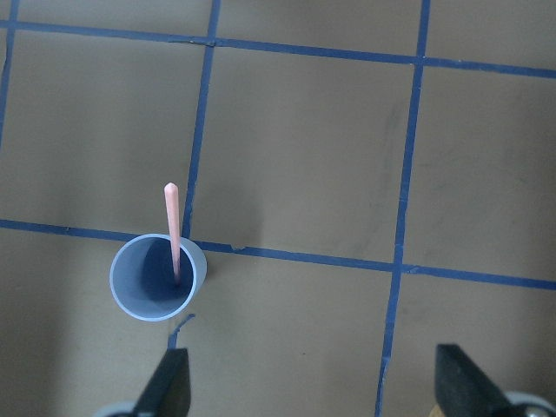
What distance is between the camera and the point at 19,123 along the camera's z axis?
1.569ft

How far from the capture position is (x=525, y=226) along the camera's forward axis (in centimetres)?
45.0

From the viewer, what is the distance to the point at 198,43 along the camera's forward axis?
18.51 inches

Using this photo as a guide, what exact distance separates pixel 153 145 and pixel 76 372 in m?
0.28

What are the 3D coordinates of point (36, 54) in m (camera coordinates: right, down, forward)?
(-0.290, -0.184, 0.479)

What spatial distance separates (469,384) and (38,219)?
0.49 metres

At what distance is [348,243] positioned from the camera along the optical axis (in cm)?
45.8

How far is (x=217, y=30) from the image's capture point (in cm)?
46.9

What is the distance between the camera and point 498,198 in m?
0.45

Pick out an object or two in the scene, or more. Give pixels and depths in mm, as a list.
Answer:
- cup (157, 280): 446 mm

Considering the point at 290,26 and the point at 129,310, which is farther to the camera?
the point at 290,26

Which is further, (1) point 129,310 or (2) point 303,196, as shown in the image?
(2) point 303,196

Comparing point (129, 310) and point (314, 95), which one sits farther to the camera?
point (314, 95)

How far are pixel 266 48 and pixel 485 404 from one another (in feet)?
1.43

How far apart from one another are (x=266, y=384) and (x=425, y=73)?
39.7cm

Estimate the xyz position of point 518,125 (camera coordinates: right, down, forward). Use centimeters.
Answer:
(26.8, -9.3, 45.2)

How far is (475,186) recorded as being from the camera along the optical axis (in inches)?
17.84

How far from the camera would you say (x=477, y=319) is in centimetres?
45.1
